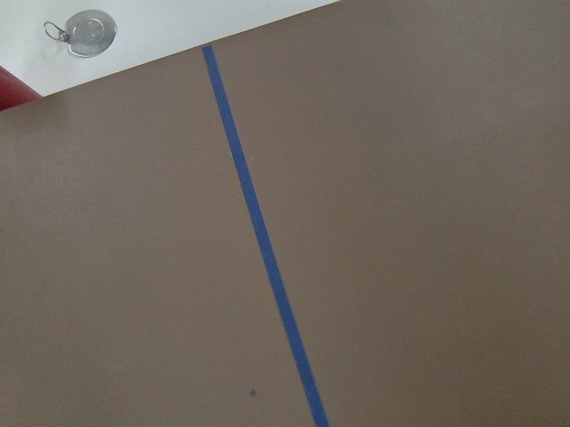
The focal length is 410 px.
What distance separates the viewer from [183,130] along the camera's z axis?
37.7 cm

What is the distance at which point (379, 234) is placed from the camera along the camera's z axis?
344 millimetres

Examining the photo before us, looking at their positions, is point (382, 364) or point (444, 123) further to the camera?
point (444, 123)

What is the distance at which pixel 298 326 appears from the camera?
0.335m

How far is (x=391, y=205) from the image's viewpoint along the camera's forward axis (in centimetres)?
34.7

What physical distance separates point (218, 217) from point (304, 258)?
0.269 ft

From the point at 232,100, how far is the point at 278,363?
233 mm

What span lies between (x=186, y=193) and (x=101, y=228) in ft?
0.267

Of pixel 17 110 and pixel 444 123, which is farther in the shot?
pixel 17 110

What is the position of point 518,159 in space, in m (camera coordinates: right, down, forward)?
(0.196, -0.047, 0.346)

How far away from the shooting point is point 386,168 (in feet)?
1.161

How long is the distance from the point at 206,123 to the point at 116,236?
12.9 cm

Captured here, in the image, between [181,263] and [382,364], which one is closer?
[382,364]

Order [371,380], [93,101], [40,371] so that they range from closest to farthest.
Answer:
[371,380], [40,371], [93,101]

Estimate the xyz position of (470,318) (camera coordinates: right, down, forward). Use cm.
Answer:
(14.6, 8.2, 32.5)

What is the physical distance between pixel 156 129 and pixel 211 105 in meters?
0.055

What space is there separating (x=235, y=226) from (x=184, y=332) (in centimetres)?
9.7

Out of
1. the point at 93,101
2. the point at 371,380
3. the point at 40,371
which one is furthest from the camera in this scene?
the point at 93,101

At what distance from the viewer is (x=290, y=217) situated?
352 millimetres

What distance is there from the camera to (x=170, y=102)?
1.260ft

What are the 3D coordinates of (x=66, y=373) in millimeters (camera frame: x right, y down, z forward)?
(-183, 133, 346)

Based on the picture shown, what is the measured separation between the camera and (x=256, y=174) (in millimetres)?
363

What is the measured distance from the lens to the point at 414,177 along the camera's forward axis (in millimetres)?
351
